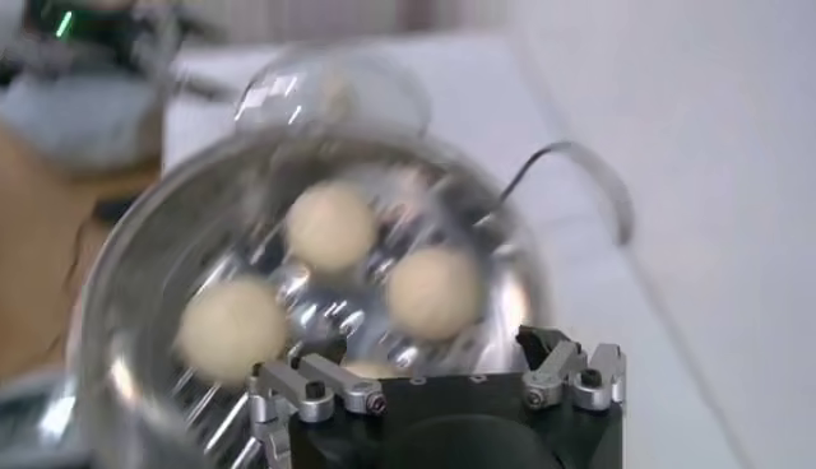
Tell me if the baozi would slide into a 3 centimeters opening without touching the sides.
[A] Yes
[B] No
[B] No
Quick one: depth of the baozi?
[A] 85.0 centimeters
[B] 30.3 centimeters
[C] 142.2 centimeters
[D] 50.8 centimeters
[B] 30.3 centimeters
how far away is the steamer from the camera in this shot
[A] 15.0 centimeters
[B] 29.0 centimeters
[B] 29.0 centimeters
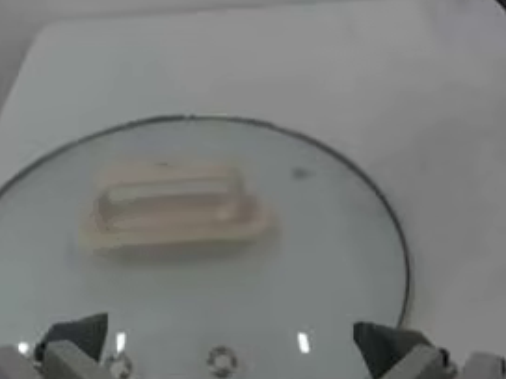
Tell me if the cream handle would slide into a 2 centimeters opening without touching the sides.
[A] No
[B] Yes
[A] No
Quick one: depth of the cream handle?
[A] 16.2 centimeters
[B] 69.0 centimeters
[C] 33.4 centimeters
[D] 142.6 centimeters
[C] 33.4 centimeters
